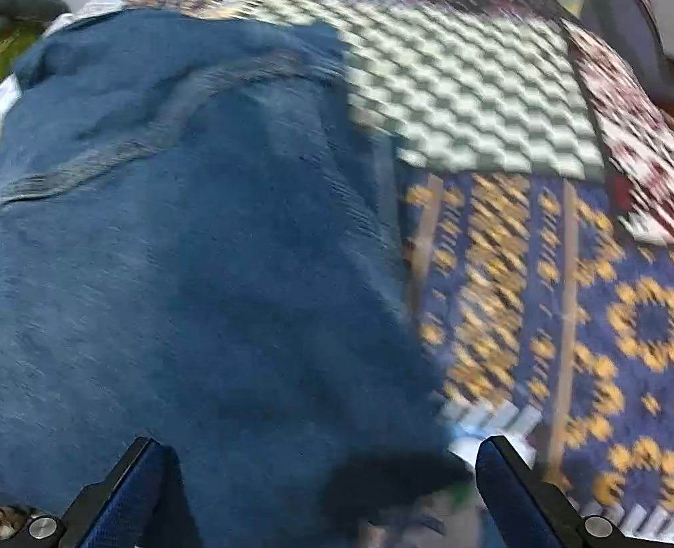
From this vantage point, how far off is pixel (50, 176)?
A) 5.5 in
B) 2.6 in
A) 5.5 in
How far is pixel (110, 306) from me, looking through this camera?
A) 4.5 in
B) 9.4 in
A) 4.5 in
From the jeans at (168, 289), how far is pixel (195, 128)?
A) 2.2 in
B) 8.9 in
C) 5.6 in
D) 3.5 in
A) 2.2 in
